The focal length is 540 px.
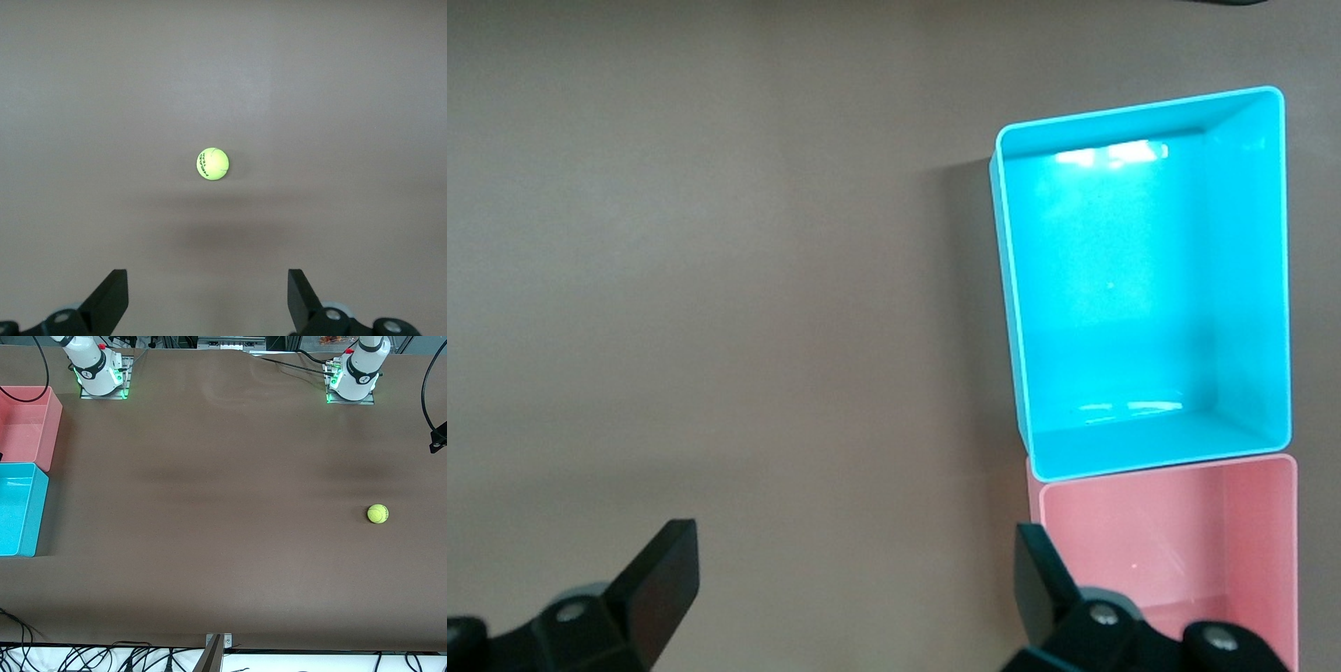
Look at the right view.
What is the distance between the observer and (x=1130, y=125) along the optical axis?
48.6cm

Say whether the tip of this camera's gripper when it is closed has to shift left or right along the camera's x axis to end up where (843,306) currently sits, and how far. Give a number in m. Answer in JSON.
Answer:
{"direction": "left", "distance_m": 0.046}

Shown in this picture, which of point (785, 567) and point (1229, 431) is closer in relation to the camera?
point (1229, 431)

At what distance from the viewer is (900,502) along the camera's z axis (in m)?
0.60

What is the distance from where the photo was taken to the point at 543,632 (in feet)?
0.33

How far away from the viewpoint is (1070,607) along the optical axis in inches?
4.37

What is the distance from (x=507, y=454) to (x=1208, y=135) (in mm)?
812

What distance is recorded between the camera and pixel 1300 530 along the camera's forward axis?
60.1 centimetres

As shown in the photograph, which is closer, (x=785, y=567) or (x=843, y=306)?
(x=843, y=306)

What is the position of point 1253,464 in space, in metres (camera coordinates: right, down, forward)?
(0.354, 0.125, 0.532)

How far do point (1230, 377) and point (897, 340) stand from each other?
1.124 ft

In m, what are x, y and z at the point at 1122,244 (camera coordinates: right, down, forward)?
(0.230, -0.096, 0.551)

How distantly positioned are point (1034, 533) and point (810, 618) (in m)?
0.57

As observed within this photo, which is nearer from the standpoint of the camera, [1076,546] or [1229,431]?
[1229,431]

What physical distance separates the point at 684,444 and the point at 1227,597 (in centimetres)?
62.9

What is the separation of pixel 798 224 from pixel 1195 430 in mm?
449

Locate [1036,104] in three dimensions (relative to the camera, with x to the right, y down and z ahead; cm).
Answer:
(13.6, -22.9, 52.8)

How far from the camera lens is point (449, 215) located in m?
0.55

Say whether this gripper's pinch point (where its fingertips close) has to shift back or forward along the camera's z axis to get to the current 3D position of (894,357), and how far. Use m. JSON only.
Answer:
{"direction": "forward", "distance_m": 0.409}

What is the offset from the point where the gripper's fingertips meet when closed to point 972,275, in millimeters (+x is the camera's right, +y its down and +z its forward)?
(88, -123, 394)

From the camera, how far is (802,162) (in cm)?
54.0

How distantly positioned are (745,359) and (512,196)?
287 mm

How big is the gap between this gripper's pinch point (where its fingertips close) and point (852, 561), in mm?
491

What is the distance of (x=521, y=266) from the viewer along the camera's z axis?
558 millimetres

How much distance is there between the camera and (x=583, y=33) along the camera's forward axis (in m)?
0.52
